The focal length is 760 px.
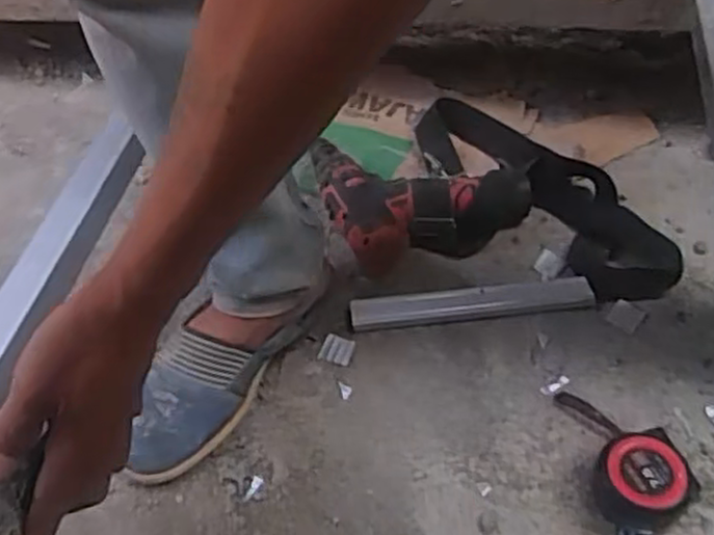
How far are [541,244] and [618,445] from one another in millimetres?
253

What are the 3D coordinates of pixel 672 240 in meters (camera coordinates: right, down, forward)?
(0.325, -0.028, 0.783)

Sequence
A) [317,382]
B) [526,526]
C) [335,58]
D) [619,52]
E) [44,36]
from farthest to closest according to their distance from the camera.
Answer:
[44,36], [619,52], [317,382], [526,526], [335,58]

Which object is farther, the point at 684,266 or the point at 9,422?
the point at 684,266

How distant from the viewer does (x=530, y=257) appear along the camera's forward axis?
0.776 m

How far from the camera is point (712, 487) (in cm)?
62.2

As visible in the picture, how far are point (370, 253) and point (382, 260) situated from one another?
14 millimetres

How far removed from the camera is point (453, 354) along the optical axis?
2.311 feet

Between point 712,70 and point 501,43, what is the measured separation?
0.403 metres

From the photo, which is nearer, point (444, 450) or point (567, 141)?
point (444, 450)

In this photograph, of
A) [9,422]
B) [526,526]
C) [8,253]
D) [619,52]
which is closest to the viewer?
[9,422]

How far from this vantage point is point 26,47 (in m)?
1.033

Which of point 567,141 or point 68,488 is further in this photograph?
point 567,141

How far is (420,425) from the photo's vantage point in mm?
669

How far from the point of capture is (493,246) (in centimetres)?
78.5

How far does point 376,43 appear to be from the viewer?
0.970 ft

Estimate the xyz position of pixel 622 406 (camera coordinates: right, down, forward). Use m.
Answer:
(0.232, 0.122, 0.667)

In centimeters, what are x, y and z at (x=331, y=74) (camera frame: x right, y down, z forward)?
(-1.0, -7.7, 30.5)

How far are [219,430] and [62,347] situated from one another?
287 mm

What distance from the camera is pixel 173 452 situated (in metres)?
0.629

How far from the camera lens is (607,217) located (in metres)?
0.803

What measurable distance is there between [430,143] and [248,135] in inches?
21.61

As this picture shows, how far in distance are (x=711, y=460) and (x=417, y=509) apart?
250mm
